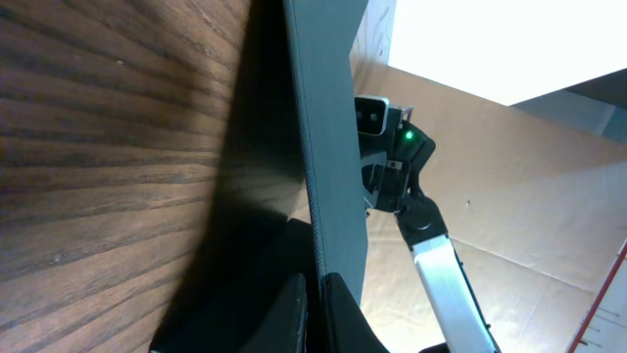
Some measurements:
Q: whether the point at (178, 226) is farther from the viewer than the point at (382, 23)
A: nope
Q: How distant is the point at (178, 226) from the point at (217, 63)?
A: 6.1 centimeters
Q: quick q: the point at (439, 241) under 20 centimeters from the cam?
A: nope
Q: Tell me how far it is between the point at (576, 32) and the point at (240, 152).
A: 52.6 centimeters
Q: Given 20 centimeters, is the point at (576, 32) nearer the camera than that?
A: nope
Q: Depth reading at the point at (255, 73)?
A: 13.1 centimeters
